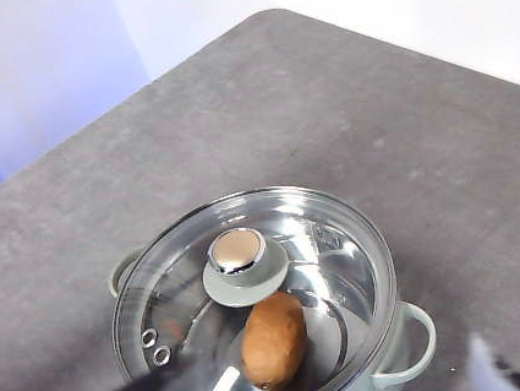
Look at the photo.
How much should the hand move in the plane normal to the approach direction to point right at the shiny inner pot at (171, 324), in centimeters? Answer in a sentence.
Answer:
Move the gripper 15.6 centimeters left and 17.6 centimeters down.
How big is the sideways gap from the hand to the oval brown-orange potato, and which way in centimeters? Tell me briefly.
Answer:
Best guess: 5.3 centimeters left.
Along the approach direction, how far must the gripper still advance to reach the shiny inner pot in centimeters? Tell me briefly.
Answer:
Roughly 35.0 centimeters.
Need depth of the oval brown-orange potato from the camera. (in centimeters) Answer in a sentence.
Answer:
The oval brown-orange potato sits about 47.2 centimeters away.
